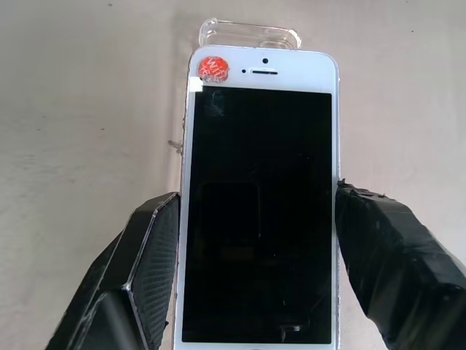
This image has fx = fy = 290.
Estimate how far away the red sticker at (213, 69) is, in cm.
10.6
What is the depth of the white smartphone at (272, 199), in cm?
9.9
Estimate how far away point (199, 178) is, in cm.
9.9
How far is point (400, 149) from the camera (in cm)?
15.2
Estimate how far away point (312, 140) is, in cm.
10.4
